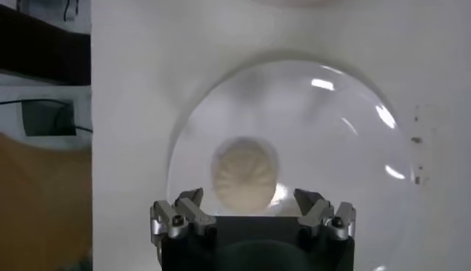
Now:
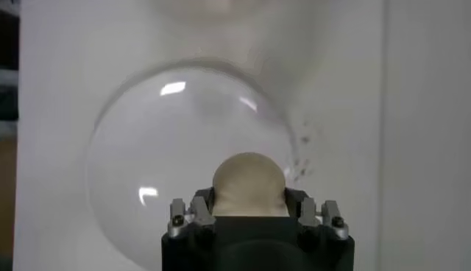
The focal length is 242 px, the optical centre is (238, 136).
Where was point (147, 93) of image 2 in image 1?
[231, 99]
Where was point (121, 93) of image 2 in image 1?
[198, 102]
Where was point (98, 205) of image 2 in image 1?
hidden
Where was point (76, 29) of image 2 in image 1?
[148, 33]
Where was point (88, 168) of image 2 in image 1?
[168, 188]
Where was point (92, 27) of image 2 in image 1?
[165, 30]
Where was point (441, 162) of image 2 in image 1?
out of view
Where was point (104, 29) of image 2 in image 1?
[178, 30]
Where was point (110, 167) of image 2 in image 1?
[191, 187]
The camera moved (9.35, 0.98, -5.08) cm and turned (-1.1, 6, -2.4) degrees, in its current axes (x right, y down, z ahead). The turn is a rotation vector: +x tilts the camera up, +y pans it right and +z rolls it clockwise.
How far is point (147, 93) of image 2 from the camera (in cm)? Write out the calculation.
Same point in image 1: (231, 99)
Lens distortion: small
With the camera's turn undone = (231, 99) rotated by (1.1, -6, 2.4) degrees = (207, 93)
Disparity in x = 207 - 147 = 60 px
Pixels from centre = 207 - 238 = -31 px
Depth = (focal length · move right - pixels from centre · move ahead) / disparity = (242 · 9.35 - (-31) · (-5.08)) / 60 = (2262.7 - 157.48) / 60 = 2105.22 / 60 = 35.1 cm
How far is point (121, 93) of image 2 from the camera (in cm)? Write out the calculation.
Same point in image 1: (198, 102)
Lens distortion: small
With the camera's turn undone = (198, 102) rotated by (1.1, -6, 2.4) degrees = (173, 94)
Disparity in x = 173 - 121 = 52 px
Pixels from centre = 173 - 238 = -65 px
Depth = (focal length · move right - pixels from centre · move ahead) / disparity = (242 · 9.35 - (-65) · (-5.08)) / 52 = (2262.7 - 330.2) / 52 = 1932.5 / 52 = 37.2 cm
